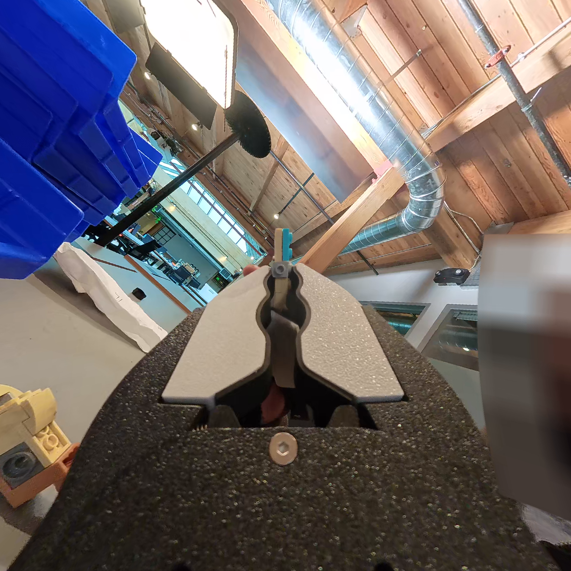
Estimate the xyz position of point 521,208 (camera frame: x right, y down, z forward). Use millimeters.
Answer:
(2193, -719, 2224)

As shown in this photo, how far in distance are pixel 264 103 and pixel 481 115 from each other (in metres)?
1.625

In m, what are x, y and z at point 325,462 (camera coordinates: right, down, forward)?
(0.008, 0.035, 0.048)

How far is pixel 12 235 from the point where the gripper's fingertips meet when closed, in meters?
0.248

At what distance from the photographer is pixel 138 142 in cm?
45.1

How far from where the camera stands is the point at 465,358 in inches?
78.85

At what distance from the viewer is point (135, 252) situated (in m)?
3.748

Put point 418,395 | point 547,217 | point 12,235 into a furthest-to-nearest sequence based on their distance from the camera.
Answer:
point 547,217 > point 12,235 > point 418,395

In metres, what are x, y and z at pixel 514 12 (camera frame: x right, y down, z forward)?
(1.413, -1.679, 1.475)

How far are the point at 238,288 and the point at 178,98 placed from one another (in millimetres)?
826

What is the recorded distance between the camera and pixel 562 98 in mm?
1595

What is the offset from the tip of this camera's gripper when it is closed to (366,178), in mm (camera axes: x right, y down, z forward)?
(877, -1140, 2438)

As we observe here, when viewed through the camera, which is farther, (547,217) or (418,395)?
(547,217)

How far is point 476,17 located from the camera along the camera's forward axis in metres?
1.246

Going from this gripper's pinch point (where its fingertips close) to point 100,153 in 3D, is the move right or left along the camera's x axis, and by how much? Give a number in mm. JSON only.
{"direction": "left", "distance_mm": 234}

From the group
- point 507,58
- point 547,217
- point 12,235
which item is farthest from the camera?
point 547,217

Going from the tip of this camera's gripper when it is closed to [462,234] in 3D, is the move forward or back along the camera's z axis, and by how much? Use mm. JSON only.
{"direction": "forward", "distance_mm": 2250}

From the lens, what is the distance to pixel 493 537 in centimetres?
3.9

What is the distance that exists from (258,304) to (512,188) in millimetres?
3050

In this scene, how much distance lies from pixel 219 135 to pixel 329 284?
5.525 metres

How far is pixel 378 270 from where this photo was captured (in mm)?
4057

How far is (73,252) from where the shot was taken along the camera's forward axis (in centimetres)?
31.3

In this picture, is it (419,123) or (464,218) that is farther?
(464,218)

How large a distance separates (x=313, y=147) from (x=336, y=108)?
0.354 meters

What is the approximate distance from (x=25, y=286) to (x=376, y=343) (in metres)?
0.364

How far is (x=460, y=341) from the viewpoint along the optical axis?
2.120 meters

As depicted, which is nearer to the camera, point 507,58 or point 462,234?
point 507,58
